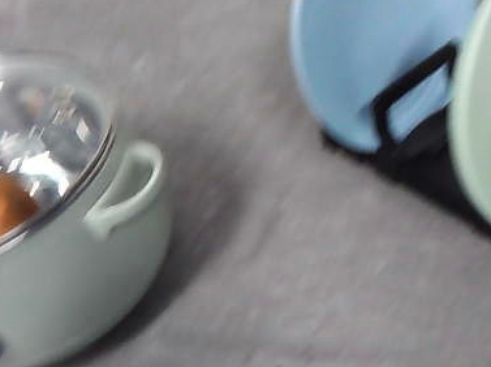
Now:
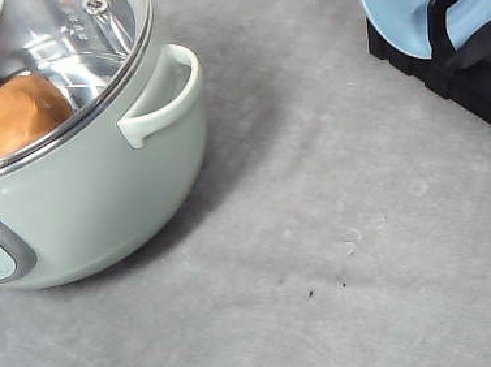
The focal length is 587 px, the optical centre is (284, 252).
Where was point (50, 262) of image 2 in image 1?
[16, 351]
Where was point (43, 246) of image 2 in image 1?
[10, 336]
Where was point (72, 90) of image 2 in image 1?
[39, 188]
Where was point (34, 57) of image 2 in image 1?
[4, 158]
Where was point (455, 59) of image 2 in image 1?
[400, 151]
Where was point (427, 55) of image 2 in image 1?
[374, 149]
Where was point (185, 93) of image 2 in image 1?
[149, 187]
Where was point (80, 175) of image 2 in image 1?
[48, 264]
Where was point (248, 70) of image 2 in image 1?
[211, 164]
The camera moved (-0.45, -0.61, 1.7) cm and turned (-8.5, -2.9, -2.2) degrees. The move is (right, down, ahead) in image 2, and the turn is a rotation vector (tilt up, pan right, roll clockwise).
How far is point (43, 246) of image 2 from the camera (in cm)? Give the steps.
In image 1: (10, 336)
Lens distortion: small
Corrected for the turn = (10, 336) rotated by (8.5, 2.9, 2.2) degrees = (46, 238)
Shift in y = 238 - 246 = -8 px, too small to triangulate
Depth by eye ≈ 38.8 cm
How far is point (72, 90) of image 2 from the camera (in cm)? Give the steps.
In image 1: (39, 188)
Lens distortion: small
Corrected for the turn = (39, 188) rotated by (8.5, 2.9, 2.2) degrees = (71, 91)
Shift in x = 71 - 72 = -1 px, too small to triangulate
Depth by eye ≈ 51.2 cm
